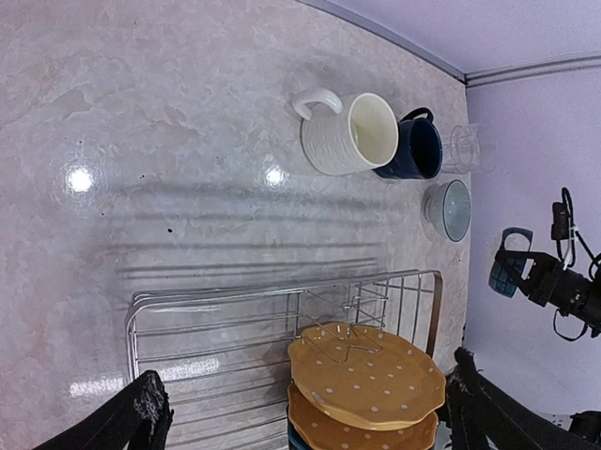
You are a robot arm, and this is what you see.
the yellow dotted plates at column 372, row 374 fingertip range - 0.312 meters.
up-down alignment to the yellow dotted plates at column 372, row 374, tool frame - Down by 0.234 meters.
